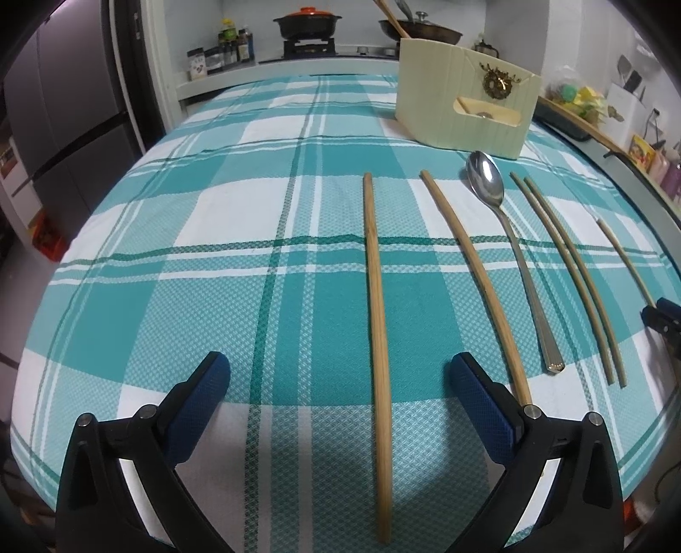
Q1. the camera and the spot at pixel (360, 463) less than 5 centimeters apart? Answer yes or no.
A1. no

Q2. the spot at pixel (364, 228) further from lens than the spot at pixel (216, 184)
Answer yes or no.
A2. no

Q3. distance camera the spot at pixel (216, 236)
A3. 16.2 centimeters

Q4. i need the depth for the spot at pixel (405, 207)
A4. 17.8 centimeters

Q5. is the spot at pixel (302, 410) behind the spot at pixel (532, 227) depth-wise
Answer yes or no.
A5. no

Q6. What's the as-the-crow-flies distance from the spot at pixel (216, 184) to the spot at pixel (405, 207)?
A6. 16.2 centimeters

